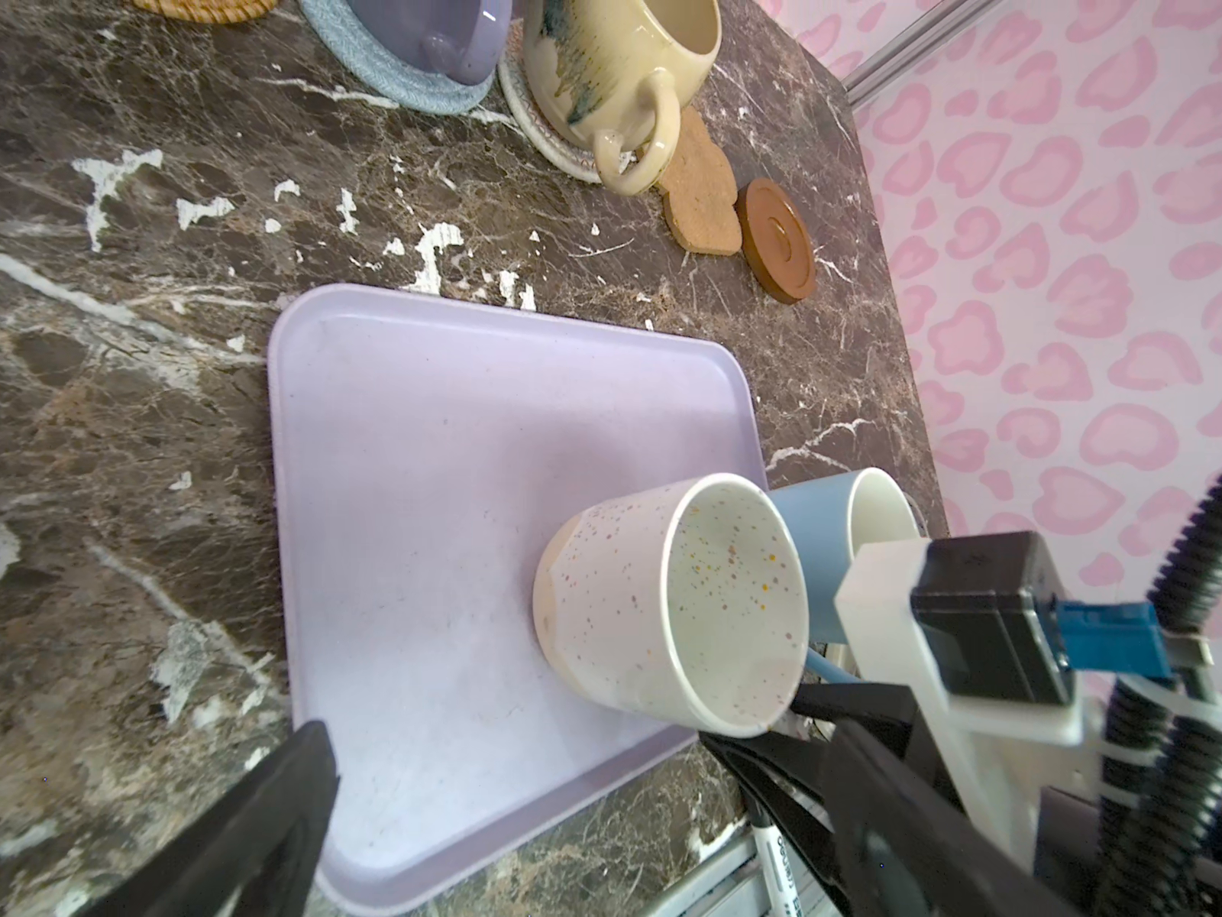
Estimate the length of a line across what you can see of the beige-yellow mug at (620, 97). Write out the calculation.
Actual span ≈ 8.7 cm
Edge pixels: (535, 97), (692, 97)
Span in pixels = 692 - 535 = 157 px
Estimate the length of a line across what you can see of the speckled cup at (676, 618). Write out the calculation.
Actual span ≈ 11.8 cm
Edge pixels: (543, 650), (804, 588)
Span in pixels = √((804 - 543)² + (650 - 588)²) = 268 px
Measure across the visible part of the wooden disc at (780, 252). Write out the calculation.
Actual span ≈ 10.6 cm
Edge pixels: (747, 185), (803, 297)
Span in pixels = √((803 - 747)² + (297 - 185)²) = 125 px
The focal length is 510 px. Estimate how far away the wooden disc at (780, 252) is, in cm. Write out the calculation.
Distance from the camera = focal length · actual span / span in pixels = 510 · 10.6 / 125 = 43.2 cm
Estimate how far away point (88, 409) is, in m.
0.17
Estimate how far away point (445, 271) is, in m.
0.26
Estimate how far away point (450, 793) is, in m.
0.21
